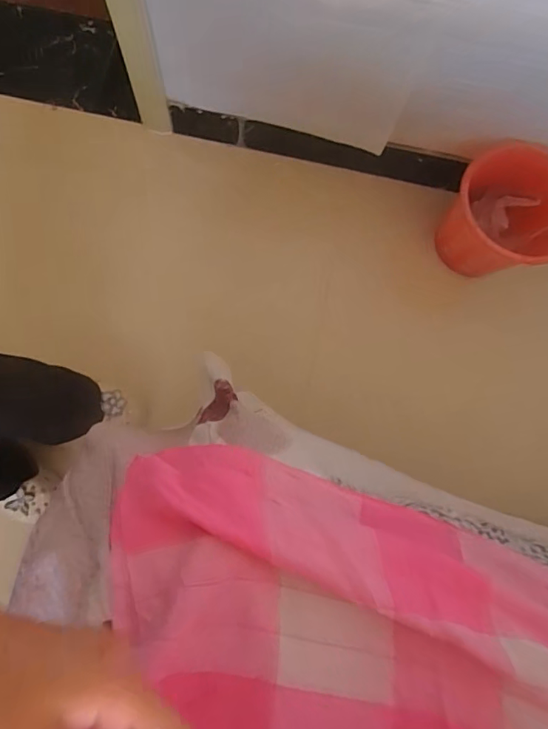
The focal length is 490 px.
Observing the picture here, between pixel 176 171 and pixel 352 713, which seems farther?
pixel 176 171

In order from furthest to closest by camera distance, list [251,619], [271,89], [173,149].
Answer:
[173,149], [271,89], [251,619]

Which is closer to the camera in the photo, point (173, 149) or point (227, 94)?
point (227, 94)

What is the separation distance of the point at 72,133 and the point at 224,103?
0.461m

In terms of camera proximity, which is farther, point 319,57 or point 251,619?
point 319,57

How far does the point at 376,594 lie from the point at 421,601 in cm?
4.7

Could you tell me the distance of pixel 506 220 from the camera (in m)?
1.031

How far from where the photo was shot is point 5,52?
114.4 centimetres

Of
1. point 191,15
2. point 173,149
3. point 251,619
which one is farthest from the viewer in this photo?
point 173,149

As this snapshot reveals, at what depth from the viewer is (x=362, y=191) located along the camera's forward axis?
3.997 feet

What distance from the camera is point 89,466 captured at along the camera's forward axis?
598mm

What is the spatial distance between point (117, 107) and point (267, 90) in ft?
1.454

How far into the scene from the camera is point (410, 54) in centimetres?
77.5

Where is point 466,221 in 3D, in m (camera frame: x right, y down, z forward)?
(0.382, -0.294, 0.999)

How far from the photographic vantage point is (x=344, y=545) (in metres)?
0.533

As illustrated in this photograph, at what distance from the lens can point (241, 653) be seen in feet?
1.623

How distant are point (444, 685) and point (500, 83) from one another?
33.51 inches

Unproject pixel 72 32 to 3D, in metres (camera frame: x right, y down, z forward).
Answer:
(-0.541, -0.893, 1.166)

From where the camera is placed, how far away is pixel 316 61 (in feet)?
2.739

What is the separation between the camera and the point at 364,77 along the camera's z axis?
84.5 centimetres

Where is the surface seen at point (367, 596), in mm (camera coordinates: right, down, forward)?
(83, 211, 509)

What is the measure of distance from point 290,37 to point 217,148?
407 mm

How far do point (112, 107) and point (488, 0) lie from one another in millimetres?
870
